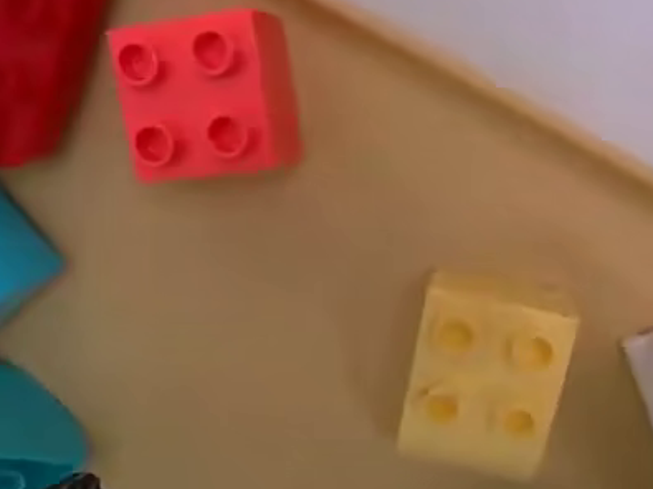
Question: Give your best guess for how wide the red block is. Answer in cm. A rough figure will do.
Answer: About 4 centimetres across.

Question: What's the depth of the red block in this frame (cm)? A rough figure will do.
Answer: Maybe 13 centimetres.

